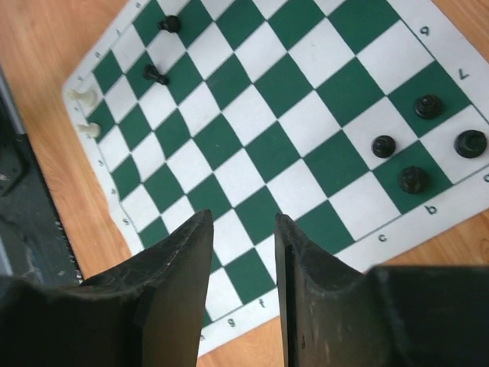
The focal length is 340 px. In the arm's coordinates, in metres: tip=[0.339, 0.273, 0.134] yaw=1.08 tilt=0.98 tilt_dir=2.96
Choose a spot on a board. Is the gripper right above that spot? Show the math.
Board: at (299, 70)
Where the gripper would land: (314, 206)
Gap right in the picture ≈ -0.010 m
Gap up in the picture ≈ 0.105 m
Picture right, in the arm's axes = (cos(yaw), sin(yaw)) = (cos(1.08), sin(1.08)) = (0.471, 0.882)
Picture up, in the arm's axes = (-sin(yaw), cos(yaw)) = (-0.882, 0.471)
Move = gap right × picture right + gap up × picture up = -0.010 × (0.471, 0.882) + 0.105 × (-0.882, 0.471) = (-0.097, 0.041) m
Target = tip + move = (0.339, 0.273) + (-0.097, 0.041) = (0.242, 0.314) m
Distance to move = √((-0.097)² + 0.041²) = 0.105 m
Lined up (within 0.02 m)? 0.105 ≥ 0.02, so no
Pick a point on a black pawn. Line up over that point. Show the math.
Black pawn: at (471, 142)
Where the gripper would land: (314, 206)
Gap right in the picture ≈ 0.101 m
Gap up in the picture ≈ 0.040 m
Picture right, in the arm's axes = (cos(yaw), sin(yaw)) = (cos(1.08), sin(1.08)) = (0.471, 0.882)
Picture up, in the arm's axes = (-sin(yaw), cos(yaw)) = (-0.882, 0.471)
Move = gap right × picture right + gap up × picture up = 0.101 × (0.471, 0.882) + 0.040 × (-0.882, 0.471) = (0.012, 0.108) m
Target = tip + move = (0.339, 0.273) + (0.012, 0.108) = (0.351, 0.381) m
Distance to move = √(0.012² + 0.108²) = 0.109 m
Lined up already (within 0.02 m)? 0.109 ≥ 0.02, so no
